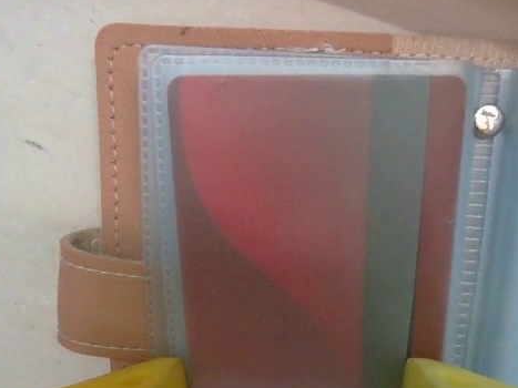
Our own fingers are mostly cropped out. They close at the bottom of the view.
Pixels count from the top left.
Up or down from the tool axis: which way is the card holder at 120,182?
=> Up
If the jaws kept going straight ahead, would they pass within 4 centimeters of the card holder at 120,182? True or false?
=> False
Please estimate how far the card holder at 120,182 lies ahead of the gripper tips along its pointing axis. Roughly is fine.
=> Roughly 2 centimeters
